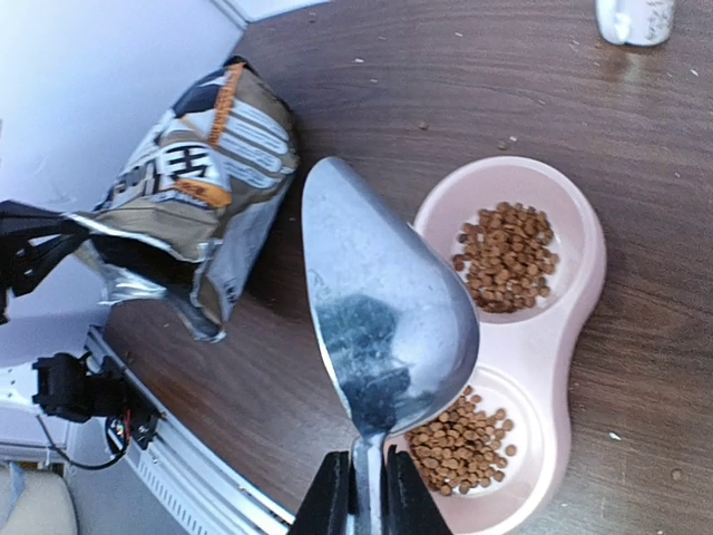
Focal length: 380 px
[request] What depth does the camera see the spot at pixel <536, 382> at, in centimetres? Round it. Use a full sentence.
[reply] The camera is separated from the spot at pixel <536, 382> by 21 cm.
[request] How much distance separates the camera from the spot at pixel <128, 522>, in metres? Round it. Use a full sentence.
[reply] The z-distance from the camera to the spot at pixel <128, 522> is 0.41 m.
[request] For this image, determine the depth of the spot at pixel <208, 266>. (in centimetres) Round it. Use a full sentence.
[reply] The camera is separated from the spot at pixel <208, 266> by 29 cm.
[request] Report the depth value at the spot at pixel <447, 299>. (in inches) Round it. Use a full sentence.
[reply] The z-distance from the camera to the spot at pixel <447, 299> is 4 in.
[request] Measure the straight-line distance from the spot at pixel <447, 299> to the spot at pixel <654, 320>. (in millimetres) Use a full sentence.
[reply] The straight-line distance between the spot at pixel <447, 299> and the spot at pixel <654, 320> is 247 mm.
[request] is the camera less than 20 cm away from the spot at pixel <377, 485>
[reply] yes
